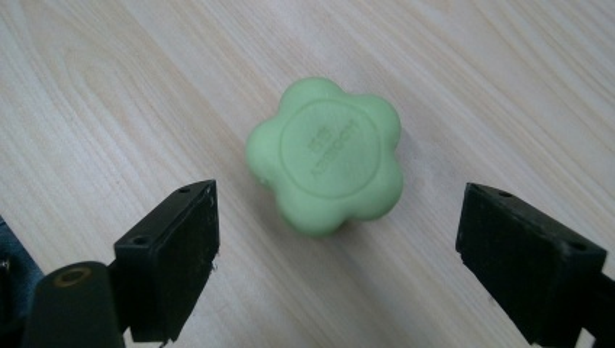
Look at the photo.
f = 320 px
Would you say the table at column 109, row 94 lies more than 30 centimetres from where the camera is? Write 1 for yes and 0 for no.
0
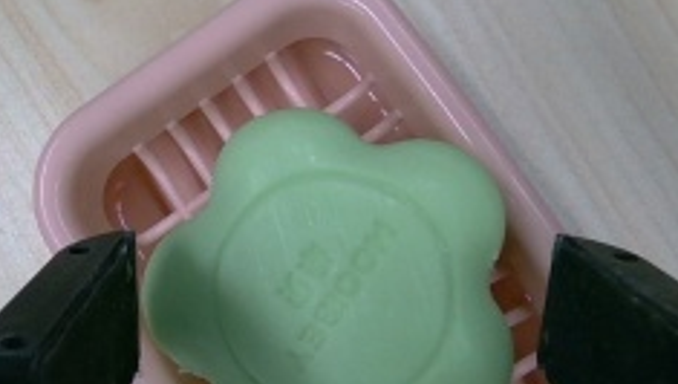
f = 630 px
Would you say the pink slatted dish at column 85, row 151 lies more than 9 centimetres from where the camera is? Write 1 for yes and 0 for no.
1
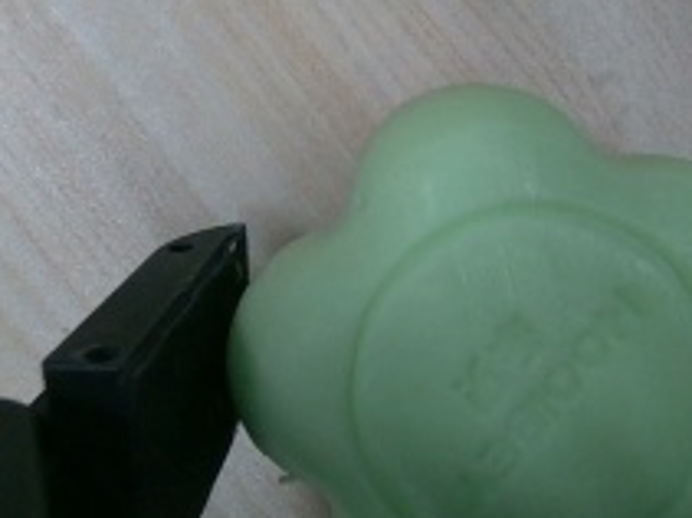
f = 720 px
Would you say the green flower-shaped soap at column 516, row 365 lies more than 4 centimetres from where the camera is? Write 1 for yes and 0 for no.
1
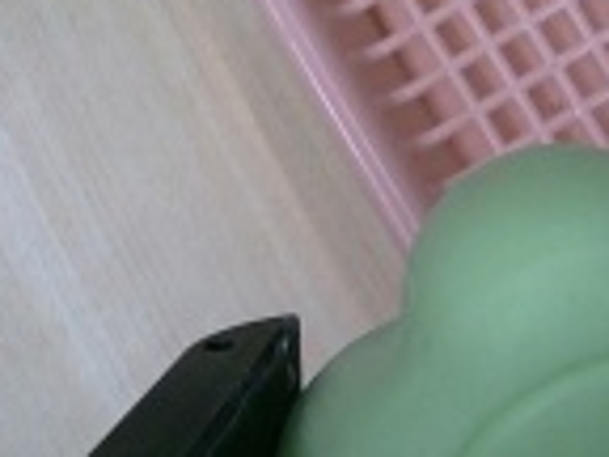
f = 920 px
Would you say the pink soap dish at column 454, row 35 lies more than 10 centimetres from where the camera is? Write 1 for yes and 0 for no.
1
